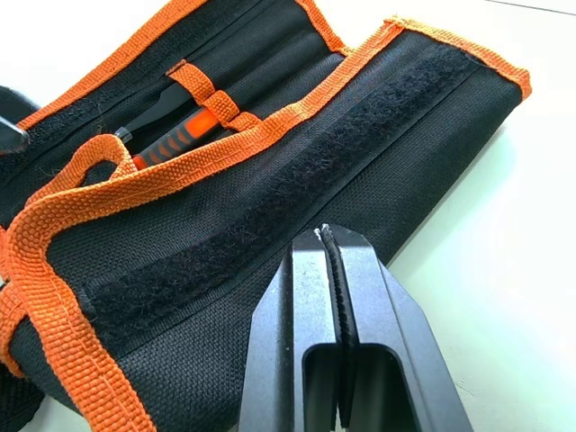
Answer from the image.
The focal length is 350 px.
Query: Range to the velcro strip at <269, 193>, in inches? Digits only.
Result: 4.3
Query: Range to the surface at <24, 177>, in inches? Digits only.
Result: 5.3
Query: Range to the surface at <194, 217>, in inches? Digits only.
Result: 4.4
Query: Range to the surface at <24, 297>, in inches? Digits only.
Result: 3.5
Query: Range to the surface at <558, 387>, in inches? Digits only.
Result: 3.5
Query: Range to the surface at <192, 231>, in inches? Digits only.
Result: 4.2
